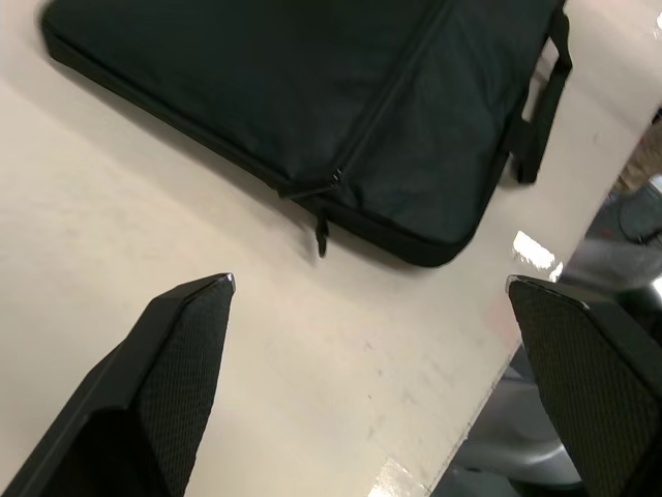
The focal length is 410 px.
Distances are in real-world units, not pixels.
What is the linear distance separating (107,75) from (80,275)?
0.422ft

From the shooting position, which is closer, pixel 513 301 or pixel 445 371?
pixel 513 301

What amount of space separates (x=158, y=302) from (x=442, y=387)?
184 millimetres

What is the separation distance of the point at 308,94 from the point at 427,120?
75 mm

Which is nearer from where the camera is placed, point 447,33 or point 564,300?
point 564,300

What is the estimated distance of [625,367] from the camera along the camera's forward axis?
0.063 m

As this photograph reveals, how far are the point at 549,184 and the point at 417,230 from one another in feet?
0.461

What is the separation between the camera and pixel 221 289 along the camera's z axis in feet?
0.311

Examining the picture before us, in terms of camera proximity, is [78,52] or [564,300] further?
[78,52]

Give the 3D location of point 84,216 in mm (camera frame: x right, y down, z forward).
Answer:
(-137, -17, 223)

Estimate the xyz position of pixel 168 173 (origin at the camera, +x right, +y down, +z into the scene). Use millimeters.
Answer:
(-100, -45, 247)

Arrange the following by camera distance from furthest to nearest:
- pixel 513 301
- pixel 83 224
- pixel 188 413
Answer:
pixel 83 224, pixel 513 301, pixel 188 413

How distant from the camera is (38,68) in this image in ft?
0.868

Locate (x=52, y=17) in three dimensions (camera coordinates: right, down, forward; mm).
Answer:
(-182, -150, 261)

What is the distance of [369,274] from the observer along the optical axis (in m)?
0.241

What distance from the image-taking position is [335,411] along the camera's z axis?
204 millimetres

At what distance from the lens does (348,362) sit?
0.710 feet

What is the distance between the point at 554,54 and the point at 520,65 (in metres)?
0.087

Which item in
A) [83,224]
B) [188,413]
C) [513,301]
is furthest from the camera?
[83,224]

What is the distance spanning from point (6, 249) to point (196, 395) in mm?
197

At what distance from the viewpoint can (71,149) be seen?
240mm

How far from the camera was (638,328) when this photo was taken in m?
0.069

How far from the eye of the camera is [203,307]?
0.082 m
